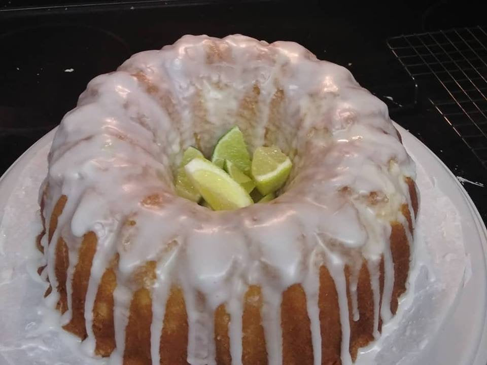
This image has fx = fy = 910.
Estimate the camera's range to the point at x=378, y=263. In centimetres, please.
54.7

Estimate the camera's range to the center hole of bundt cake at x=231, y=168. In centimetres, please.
61.9

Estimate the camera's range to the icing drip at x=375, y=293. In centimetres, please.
55.6

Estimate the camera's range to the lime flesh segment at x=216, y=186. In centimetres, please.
57.8

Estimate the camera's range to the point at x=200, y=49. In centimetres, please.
63.1

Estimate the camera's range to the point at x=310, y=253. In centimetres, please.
52.3

